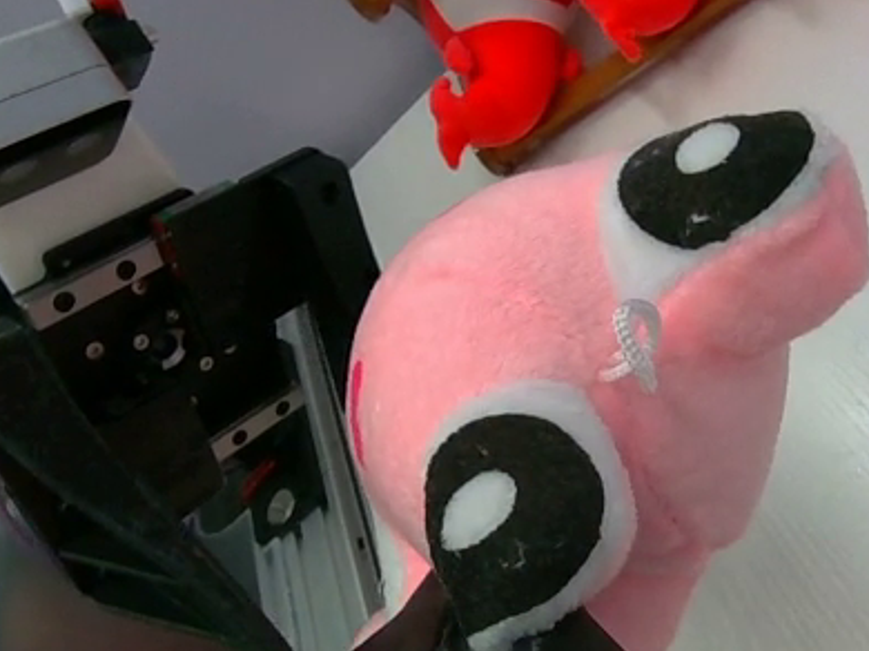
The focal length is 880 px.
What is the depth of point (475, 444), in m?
0.11
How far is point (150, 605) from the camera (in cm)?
27.4
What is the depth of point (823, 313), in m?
0.13
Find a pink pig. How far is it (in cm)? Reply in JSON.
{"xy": [569, 371], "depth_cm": 12.6}
